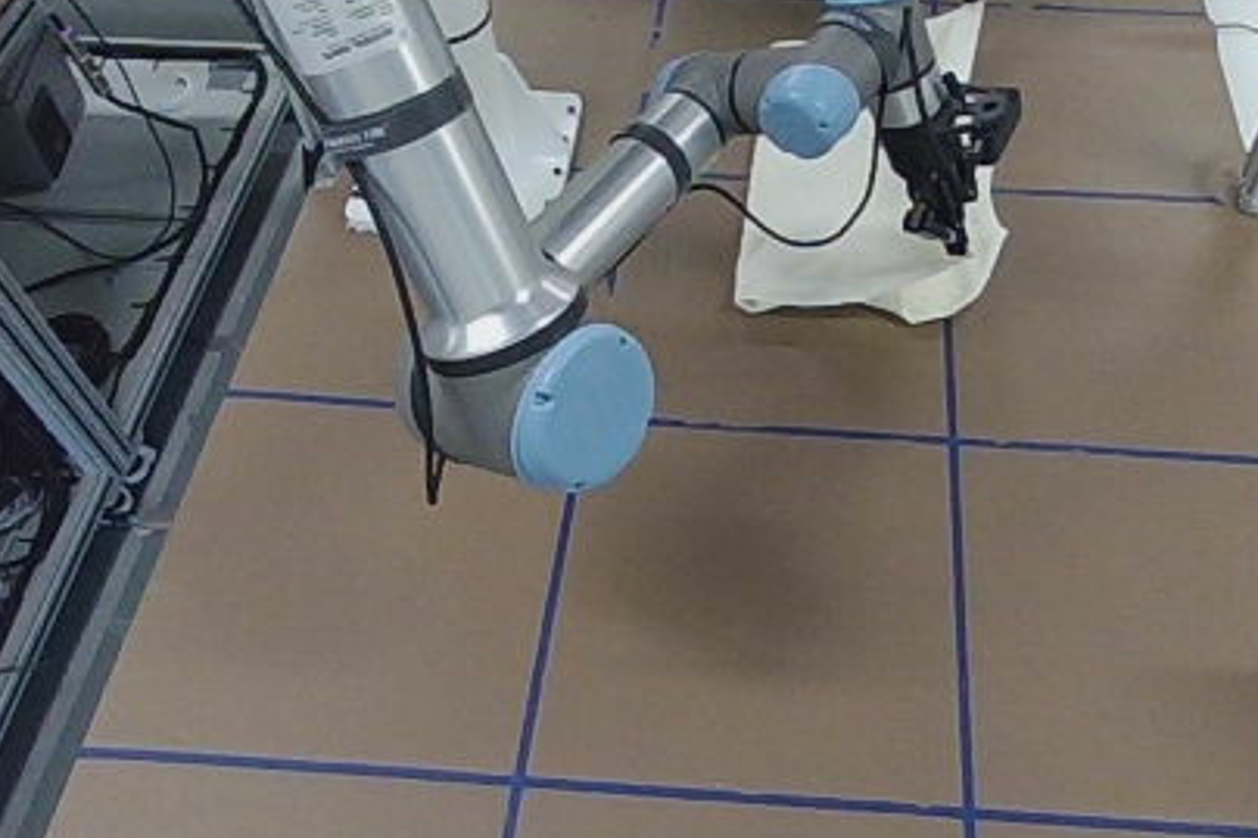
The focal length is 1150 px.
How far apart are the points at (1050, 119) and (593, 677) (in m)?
0.985
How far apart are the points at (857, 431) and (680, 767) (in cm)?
41.6
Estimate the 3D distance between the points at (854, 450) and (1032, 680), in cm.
30.4
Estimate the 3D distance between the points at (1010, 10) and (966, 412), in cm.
76.2
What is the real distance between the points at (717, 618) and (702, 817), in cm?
19.4
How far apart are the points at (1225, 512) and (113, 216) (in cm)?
230.7
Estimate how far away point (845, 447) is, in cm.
123.2
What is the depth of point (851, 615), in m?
1.118
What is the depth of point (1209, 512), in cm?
118.8
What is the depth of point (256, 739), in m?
1.045
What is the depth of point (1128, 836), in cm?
99.8
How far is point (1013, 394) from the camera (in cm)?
127.7
